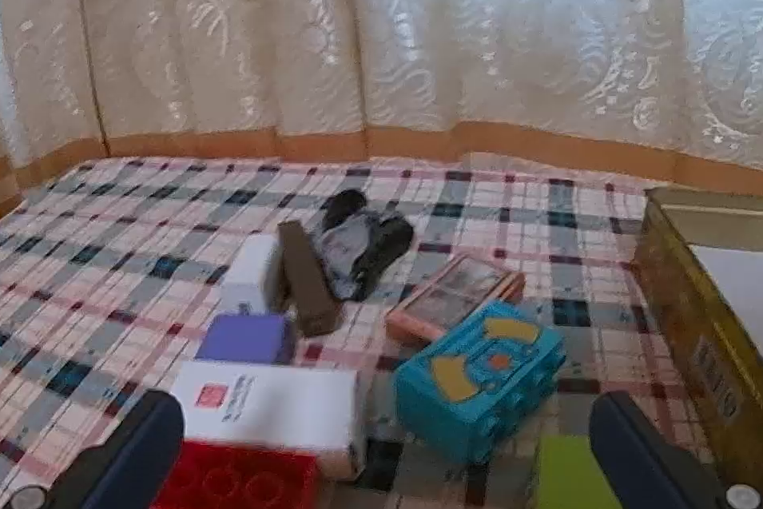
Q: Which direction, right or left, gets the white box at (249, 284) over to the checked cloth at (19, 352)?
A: left
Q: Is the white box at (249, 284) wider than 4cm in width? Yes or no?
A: No.
